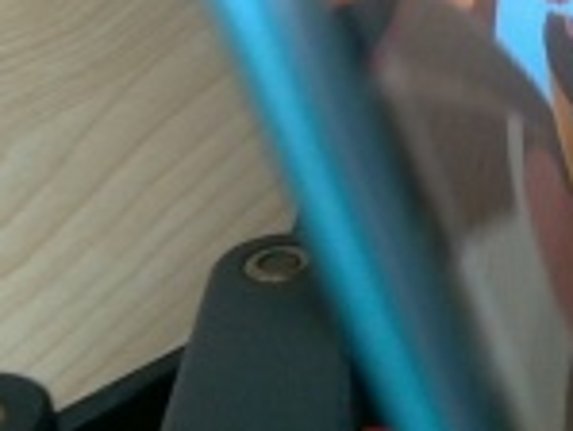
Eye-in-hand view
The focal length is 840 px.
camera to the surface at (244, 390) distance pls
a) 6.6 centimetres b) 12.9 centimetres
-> a
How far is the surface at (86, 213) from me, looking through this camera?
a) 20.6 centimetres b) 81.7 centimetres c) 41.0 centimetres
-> a
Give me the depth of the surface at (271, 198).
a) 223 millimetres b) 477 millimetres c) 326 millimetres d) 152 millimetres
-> a
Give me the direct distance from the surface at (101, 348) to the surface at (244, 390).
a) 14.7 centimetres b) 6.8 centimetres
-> a
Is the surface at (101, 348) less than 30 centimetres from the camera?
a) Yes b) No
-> a
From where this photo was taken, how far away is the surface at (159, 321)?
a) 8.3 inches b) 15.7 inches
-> a
